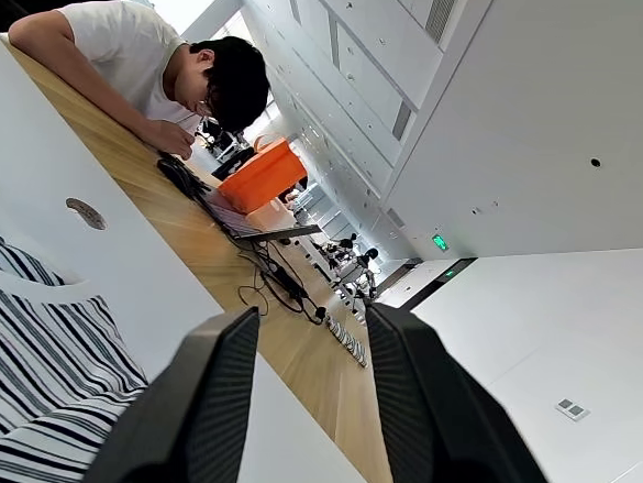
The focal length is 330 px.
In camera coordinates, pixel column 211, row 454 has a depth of 6 cm.
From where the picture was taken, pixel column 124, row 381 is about 24 cm away.
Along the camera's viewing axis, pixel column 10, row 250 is 25 cm out.
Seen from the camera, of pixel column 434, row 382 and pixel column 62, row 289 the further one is pixel column 62, row 289.
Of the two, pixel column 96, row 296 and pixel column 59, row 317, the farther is pixel column 96, row 296.
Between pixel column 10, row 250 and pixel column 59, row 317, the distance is 6 cm.
